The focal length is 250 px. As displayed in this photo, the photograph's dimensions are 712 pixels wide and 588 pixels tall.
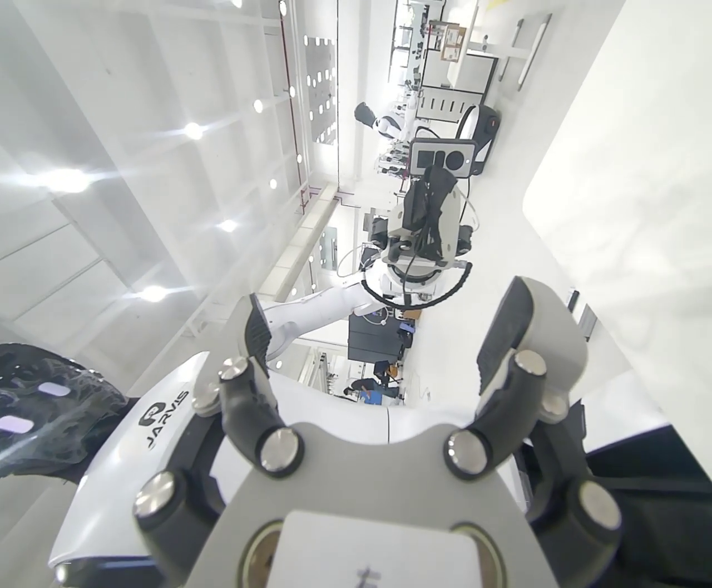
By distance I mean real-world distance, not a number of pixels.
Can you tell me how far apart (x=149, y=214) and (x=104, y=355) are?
222.5 centimetres

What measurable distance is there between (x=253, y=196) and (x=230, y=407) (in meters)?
6.639

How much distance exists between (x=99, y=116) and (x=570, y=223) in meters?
5.127

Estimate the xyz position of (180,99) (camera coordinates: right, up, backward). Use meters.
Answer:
(-3.174, 2.829, -3.991)

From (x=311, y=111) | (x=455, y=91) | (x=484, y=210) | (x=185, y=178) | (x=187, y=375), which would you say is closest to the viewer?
(x=187, y=375)

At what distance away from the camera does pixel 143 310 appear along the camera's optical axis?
4.086 meters

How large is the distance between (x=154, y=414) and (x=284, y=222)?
7017mm

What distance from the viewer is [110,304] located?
12.164 feet

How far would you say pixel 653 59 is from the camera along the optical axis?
324mm

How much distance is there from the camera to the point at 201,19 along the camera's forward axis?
13.239 ft

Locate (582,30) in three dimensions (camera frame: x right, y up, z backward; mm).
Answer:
(1267, 1511, -1526)

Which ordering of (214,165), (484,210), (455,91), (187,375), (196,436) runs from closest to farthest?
1. (196,436)
2. (187,375)
3. (484,210)
4. (455,91)
5. (214,165)

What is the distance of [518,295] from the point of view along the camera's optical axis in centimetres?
9.0

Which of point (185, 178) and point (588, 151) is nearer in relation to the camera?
point (588, 151)

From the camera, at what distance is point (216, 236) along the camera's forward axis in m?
5.029

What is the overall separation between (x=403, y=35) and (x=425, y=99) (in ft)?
10.970

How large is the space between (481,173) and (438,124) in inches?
39.91

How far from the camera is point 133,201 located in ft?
12.180

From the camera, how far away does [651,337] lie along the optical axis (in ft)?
0.913

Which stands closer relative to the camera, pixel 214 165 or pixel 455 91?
pixel 455 91

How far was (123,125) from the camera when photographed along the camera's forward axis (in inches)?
133.45

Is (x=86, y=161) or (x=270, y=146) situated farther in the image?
(x=270, y=146)

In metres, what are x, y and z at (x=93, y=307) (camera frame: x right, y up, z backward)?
(-4.056, -0.463, -3.538)
